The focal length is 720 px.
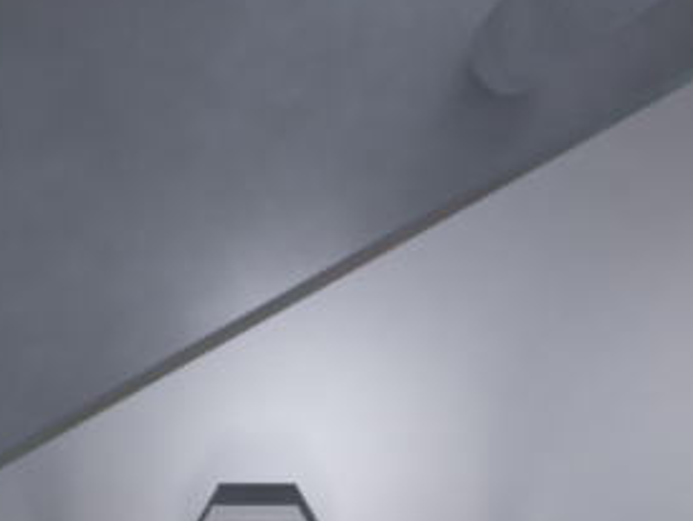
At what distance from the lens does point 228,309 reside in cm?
77.2

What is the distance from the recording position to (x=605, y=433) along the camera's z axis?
0.464ft

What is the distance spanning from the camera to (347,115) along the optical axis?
0.786 m

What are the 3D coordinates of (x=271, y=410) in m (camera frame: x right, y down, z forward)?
(-0.014, 0.029, 0.136)

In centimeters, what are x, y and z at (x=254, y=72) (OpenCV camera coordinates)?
(-9.8, -19.6, 77.7)

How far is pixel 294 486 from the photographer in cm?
13.3

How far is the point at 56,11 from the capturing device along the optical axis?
75.9 centimetres

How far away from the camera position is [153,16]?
76.8 centimetres

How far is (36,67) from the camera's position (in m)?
0.756

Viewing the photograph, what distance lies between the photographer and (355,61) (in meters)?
0.787

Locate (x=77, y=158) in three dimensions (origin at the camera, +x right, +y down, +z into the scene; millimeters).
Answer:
(-286, -108, 759)

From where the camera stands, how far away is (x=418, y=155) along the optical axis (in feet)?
2.600
